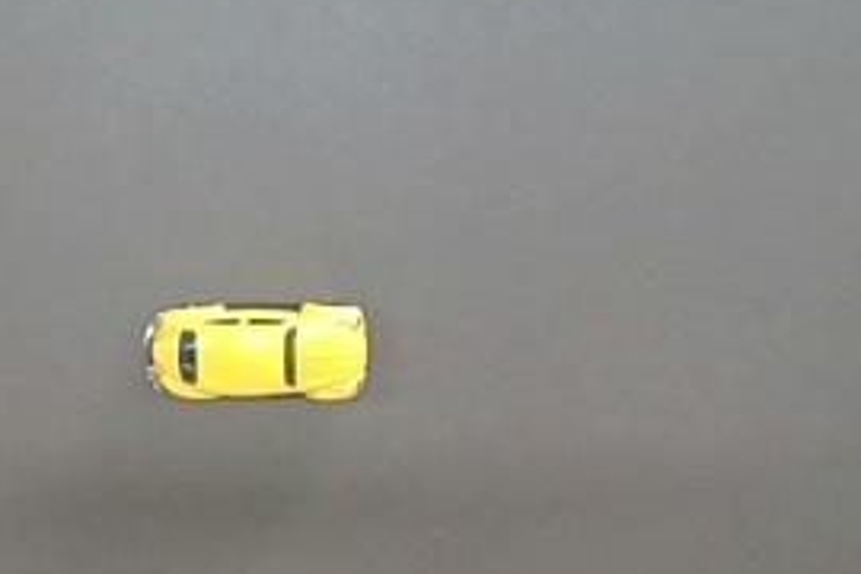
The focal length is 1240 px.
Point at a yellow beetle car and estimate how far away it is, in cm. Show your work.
Position in the image: (215, 349)
Endpoints: (145, 352), (365, 352)
Span in pixels = 365 − 145 = 220 px
Physical span ≈ 10.9 cm
Depth = focal length × physical span ÷ span in pixels = 1240 × 10.9 ÷ 220 = 61.4 cm
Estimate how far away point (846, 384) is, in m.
0.63
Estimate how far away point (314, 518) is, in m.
0.65
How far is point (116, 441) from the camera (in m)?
0.64
